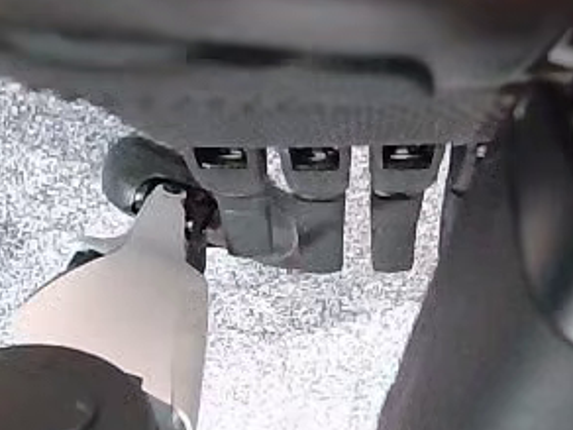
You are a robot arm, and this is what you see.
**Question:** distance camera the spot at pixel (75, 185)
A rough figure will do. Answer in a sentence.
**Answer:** The camera sees the spot at pixel (75, 185) at a depth of 23 inches.

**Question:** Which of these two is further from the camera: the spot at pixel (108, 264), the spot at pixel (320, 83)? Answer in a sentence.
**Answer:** For the spot at pixel (108, 264) versus the spot at pixel (320, 83), the deeper object is the spot at pixel (108, 264).

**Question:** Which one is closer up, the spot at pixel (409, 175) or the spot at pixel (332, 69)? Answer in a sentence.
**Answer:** Looking at the spot at pixel (409, 175) and the spot at pixel (332, 69), the camera sits closer to the spot at pixel (332, 69).

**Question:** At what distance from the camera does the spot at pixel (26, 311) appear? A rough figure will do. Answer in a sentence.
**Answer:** Along the camera's viewing axis, the spot at pixel (26, 311) is 13 inches out.

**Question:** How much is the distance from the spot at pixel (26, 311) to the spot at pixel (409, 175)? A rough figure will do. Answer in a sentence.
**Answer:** The direct distance between the spot at pixel (26, 311) and the spot at pixel (409, 175) works out to 11 inches.

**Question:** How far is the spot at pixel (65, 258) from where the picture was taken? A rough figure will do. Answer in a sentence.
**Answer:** The spot at pixel (65, 258) appears at a camera distance of 24 inches.

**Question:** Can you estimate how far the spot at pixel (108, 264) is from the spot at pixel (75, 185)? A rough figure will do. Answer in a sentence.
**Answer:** Between the spot at pixel (75, 185) and the spot at pixel (108, 264), the distance is 9 inches.

